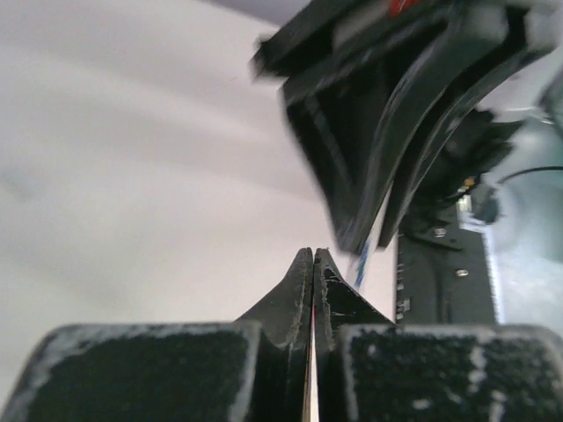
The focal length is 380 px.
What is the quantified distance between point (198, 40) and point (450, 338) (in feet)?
1.988

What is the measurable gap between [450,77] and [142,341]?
119 millimetres

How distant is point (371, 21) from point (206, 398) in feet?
0.410

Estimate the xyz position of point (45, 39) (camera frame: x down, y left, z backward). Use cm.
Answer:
(-21.4, 29.2, -49.8)

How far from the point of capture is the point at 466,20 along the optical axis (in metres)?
0.097

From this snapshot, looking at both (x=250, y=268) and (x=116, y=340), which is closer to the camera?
(x=116, y=340)

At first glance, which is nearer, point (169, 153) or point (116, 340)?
point (116, 340)

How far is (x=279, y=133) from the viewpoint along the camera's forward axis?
49.0 cm

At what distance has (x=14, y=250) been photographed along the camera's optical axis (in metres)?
0.344

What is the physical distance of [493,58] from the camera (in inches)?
4.84

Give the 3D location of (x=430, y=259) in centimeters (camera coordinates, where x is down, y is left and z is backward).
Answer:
(5.7, -17.3, -42.2)

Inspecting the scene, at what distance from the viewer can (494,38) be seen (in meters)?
0.102

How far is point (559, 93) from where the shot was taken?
0.620 m

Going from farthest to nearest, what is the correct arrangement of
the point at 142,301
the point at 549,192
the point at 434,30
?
the point at 549,192 → the point at 142,301 → the point at 434,30

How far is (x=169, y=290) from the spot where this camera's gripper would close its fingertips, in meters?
0.236

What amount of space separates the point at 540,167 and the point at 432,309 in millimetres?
360

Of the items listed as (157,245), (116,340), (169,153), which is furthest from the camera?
(169,153)

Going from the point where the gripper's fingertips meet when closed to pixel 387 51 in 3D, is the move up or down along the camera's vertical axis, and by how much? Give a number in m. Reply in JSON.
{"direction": "up", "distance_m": 0.070}

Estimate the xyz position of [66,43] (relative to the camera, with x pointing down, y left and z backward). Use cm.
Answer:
(-21.0, 26.8, -50.0)

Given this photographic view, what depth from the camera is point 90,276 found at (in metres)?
0.344

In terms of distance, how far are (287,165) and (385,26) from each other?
1.138 feet

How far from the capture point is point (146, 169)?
16.47 inches

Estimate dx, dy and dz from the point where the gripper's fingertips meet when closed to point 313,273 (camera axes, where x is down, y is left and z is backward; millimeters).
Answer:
(1, 3, 33)

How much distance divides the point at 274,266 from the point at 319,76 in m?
0.259

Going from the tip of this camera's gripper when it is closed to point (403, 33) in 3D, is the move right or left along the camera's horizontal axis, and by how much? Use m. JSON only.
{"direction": "right", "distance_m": 0.024}

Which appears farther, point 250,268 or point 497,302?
point 497,302

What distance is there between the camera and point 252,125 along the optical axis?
19.22 inches
